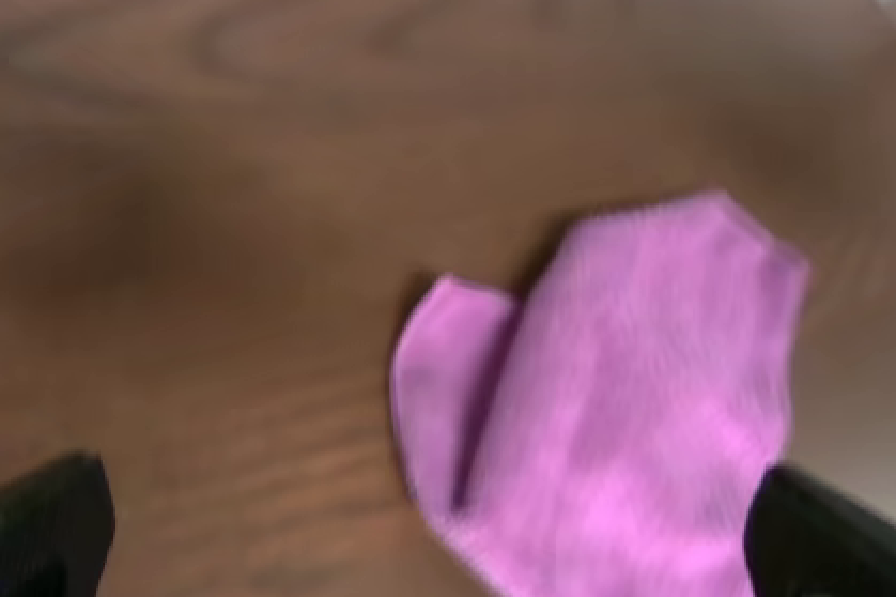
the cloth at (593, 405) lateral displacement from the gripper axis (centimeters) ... right 7.7
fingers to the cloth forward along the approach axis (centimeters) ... 18.2
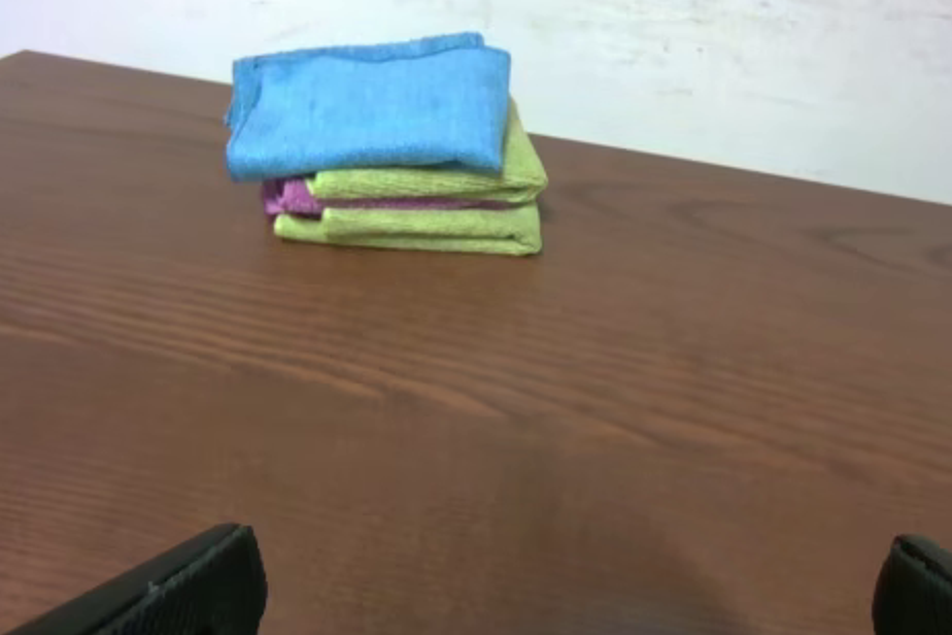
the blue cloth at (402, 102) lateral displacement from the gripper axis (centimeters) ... left 10.0
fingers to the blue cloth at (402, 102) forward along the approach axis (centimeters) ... 35.7
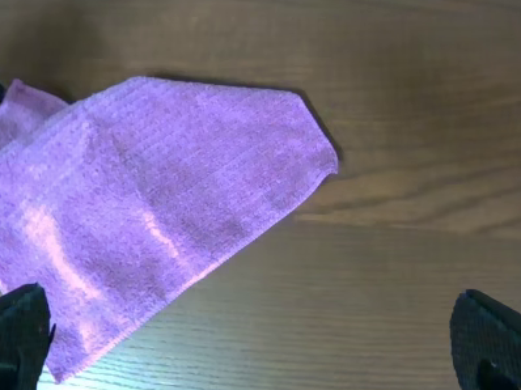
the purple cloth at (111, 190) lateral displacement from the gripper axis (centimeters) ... left 10.4
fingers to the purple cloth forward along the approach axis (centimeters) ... 21.6
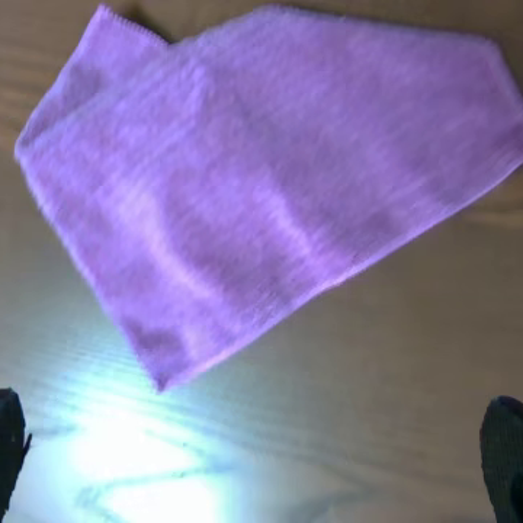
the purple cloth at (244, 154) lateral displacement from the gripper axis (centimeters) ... left 0.4
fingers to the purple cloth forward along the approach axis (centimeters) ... 20.4
